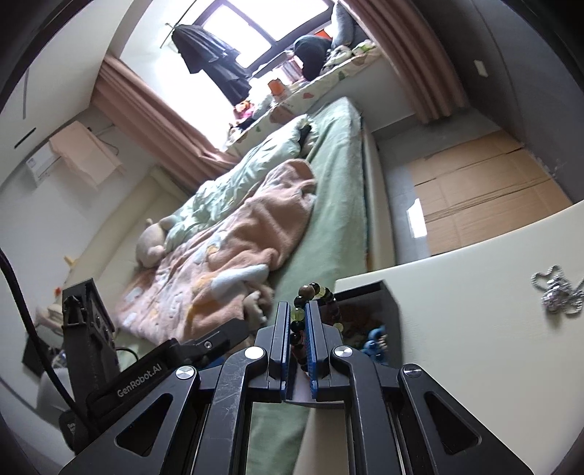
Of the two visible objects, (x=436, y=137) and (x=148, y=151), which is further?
(x=148, y=151)

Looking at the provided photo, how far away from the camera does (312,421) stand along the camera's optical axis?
200mm

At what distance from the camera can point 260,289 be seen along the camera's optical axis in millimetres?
378

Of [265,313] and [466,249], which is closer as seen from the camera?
[466,249]

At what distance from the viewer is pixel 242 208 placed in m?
0.537

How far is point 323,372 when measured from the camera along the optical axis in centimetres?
7.2

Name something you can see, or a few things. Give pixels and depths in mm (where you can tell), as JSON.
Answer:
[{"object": "pale table", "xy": [475, 329], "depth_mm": 155}, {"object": "box", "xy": [387, 303], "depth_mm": 184}, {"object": "dark beaded bracelet", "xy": [314, 292]}, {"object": "silver chain necklace", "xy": [555, 292]}]

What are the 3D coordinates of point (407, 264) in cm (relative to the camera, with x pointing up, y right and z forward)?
(-1.6, 14.1, 25.9)

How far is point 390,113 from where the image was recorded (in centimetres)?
127.8

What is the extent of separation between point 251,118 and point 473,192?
2.031 metres

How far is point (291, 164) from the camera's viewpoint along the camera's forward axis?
612 millimetres

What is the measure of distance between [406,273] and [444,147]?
116.6 centimetres

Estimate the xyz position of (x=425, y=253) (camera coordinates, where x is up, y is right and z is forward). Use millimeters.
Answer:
(-7, 476, 732)

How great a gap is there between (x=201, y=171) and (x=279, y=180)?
65.79 inches

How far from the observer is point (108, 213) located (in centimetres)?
160.4

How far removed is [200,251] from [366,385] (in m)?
0.588

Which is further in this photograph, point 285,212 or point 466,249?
point 285,212

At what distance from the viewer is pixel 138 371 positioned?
8.6 centimetres
